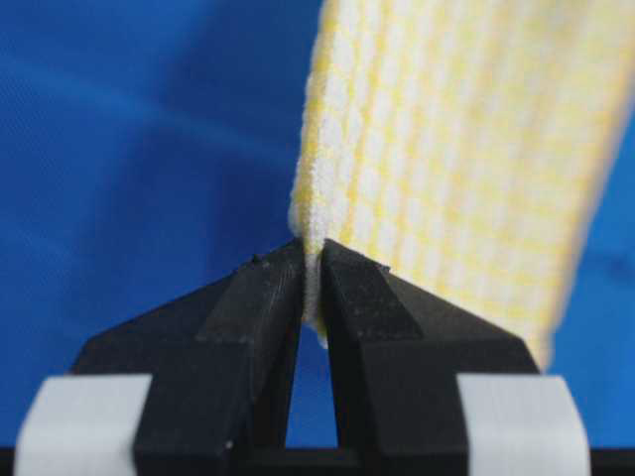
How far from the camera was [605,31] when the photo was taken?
22.8 centimetres

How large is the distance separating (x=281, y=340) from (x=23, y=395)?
14.8cm

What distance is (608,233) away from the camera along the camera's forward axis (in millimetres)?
242

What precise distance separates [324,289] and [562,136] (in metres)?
0.137

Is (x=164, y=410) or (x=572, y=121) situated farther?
(x=572, y=121)

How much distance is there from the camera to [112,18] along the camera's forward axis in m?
0.226

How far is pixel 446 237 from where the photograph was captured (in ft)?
0.740

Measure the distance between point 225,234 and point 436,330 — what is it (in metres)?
0.144

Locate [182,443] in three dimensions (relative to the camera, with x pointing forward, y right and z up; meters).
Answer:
(0.067, -0.013, -0.022)

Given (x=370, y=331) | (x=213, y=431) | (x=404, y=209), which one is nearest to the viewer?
(x=213, y=431)

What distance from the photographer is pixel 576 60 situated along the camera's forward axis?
0.228 m

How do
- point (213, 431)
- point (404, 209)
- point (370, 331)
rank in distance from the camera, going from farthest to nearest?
point (404, 209), point (370, 331), point (213, 431)

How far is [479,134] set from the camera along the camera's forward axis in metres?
0.227

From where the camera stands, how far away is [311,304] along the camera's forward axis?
139 mm

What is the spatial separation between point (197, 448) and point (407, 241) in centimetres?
15.9

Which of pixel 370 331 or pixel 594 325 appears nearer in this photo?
pixel 370 331

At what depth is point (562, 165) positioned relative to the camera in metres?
0.233

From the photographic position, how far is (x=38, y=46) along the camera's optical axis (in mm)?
222

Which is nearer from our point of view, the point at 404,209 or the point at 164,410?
the point at 164,410

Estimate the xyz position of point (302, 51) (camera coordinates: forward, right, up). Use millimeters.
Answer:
(232, -1, 67)

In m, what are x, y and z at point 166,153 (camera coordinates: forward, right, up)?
(0.227, -0.050, 0.029)

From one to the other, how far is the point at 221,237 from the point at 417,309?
0.443 ft
